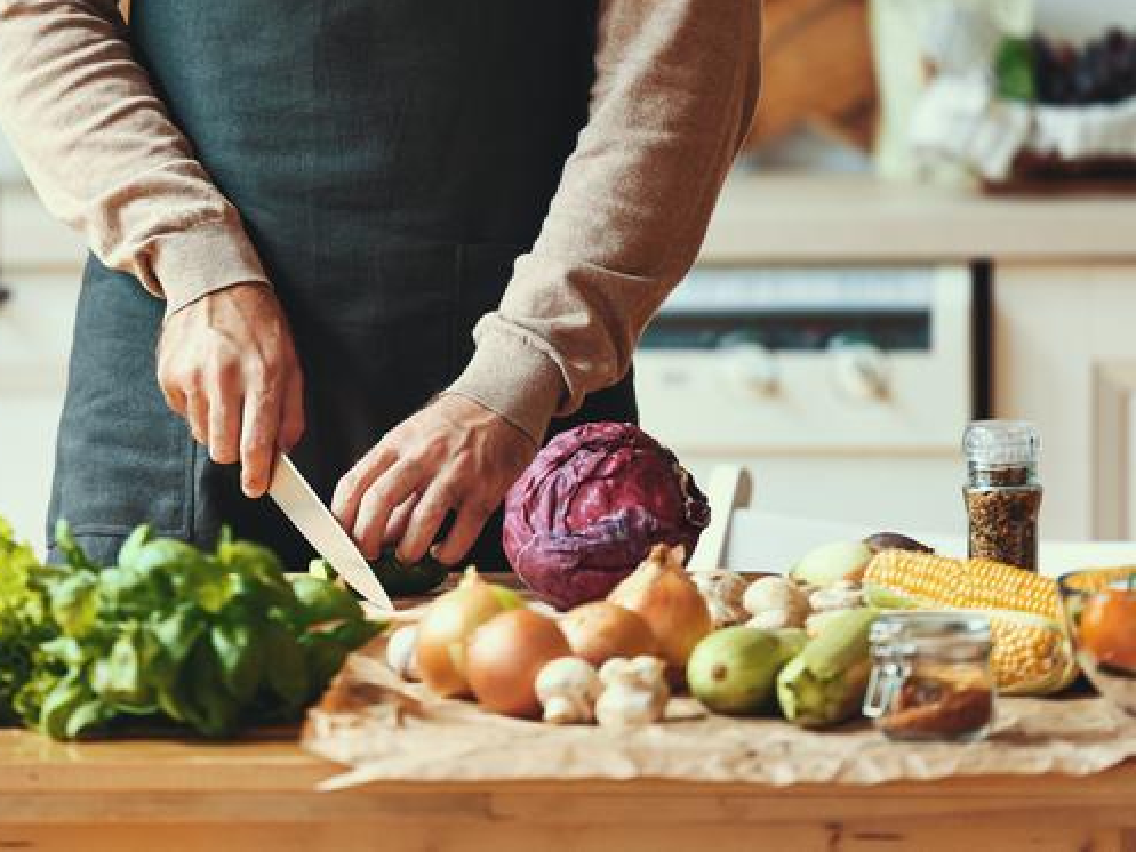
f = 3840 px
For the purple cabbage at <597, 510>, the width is 0.15 metres.
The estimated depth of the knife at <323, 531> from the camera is 2.91 metres.
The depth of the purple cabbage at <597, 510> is 2.82 metres.
